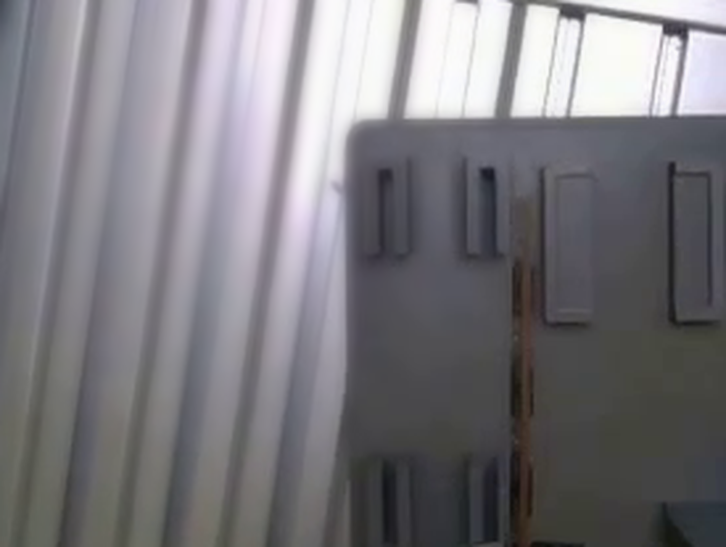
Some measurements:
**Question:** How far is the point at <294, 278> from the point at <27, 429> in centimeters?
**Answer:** 11.8 centimetres.

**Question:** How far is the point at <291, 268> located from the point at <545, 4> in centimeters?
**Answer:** 13.7 centimetres.

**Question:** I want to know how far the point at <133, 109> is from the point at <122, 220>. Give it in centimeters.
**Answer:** 4.2 centimetres.

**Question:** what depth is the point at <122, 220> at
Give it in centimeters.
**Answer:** 40.3 centimetres.

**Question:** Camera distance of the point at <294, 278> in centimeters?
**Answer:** 39.5 centimetres.

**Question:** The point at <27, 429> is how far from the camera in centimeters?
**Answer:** 40.8 centimetres.

